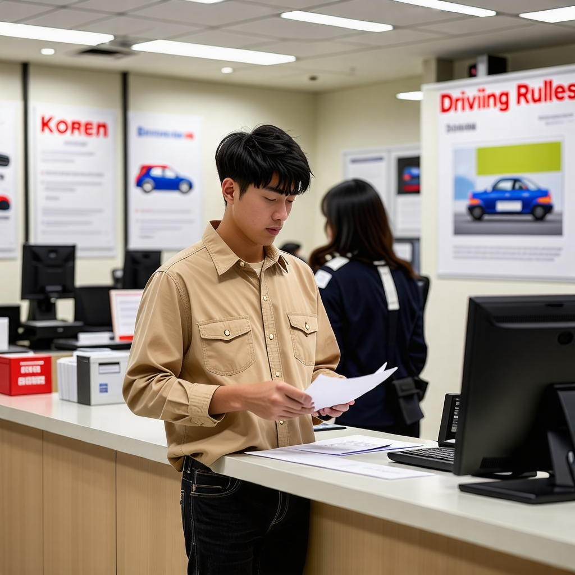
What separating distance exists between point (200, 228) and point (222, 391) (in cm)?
734

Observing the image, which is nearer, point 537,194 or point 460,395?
point 460,395

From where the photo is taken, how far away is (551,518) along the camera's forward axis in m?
1.73

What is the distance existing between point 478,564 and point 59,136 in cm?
723

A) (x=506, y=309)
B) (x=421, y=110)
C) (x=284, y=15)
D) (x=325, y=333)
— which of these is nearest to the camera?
(x=506, y=309)

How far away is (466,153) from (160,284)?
219 inches

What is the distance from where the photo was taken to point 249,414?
220 cm

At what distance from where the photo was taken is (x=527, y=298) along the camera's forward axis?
6.31ft

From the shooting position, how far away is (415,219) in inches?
356

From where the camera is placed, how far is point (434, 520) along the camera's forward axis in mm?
1777

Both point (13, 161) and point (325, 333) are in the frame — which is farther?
point (13, 161)

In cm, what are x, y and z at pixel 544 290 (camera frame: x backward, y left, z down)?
(-677, -192, 2)

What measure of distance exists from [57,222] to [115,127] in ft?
3.58

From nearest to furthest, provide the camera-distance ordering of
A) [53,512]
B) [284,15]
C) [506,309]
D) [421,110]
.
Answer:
1. [506,309]
2. [53,512]
3. [284,15]
4. [421,110]

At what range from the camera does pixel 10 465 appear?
349 cm

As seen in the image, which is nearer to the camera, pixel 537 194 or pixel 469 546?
pixel 469 546

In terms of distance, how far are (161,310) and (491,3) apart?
4402mm

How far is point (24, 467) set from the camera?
3.41 meters

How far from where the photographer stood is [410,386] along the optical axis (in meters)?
3.66

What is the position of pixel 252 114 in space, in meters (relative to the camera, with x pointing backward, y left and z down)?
(-9.65, 0.37, -1.84)

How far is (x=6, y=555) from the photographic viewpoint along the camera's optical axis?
355cm

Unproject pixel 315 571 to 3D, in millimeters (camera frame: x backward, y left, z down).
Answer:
(-2316, -72, 726)

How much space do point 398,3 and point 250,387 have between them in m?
4.39
